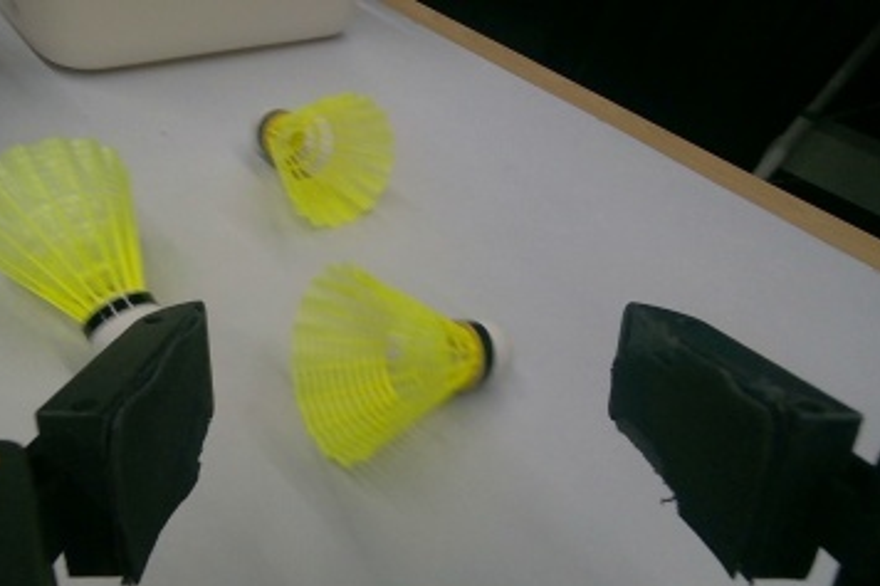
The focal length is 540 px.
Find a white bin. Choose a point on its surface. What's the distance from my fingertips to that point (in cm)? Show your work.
Where the fingertips would meet: at (407, 327), depth ≈ 11.2 cm
White bin: at (174, 25), depth ≈ 34.3 cm
Forward = object depth − fingertip depth = 34.3 − 11.2 = 23.1 cm
Right of the fingertips ≈ -13.1 cm
Down from the fingertips ≈ -18.0 cm
Total distance = √(forward² + right² + down²) = √(23.1² + (-13.1)² + (-18.0)²) = 32.1 cm
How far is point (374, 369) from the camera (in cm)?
18.0
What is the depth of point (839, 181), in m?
1.367
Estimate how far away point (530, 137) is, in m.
0.379
